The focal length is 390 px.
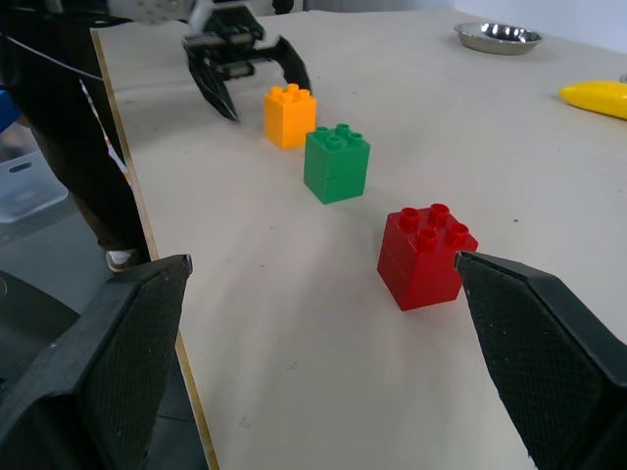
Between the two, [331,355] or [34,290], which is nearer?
[331,355]

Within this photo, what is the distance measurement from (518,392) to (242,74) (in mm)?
356

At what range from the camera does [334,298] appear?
7.59 inches

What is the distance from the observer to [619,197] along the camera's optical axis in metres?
0.27

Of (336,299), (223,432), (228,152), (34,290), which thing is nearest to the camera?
(223,432)

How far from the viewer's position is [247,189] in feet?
0.88

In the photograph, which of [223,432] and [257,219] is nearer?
[223,432]

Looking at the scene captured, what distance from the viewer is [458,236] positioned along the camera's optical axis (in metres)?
0.17

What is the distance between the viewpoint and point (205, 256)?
0.703 feet

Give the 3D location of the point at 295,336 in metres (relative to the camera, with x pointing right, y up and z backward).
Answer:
(-0.005, -0.047, -0.174)

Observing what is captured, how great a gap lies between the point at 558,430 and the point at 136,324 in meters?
0.07

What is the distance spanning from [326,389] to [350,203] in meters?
0.14

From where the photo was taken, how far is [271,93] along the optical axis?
0.994ft

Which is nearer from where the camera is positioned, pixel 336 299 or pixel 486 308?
pixel 486 308

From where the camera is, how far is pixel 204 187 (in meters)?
0.27

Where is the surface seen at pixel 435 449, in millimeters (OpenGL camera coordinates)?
(46, -77, -136)

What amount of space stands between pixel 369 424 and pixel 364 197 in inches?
6.22

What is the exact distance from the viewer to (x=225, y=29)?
1.074 feet

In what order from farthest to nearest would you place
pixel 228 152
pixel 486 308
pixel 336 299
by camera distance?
pixel 228 152 > pixel 336 299 > pixel 486 308

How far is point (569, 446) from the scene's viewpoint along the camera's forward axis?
6.2 cm

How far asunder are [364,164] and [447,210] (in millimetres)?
81

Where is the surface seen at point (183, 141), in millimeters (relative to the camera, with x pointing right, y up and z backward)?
(-101, 76, -320)

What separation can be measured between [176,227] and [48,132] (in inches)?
35.26
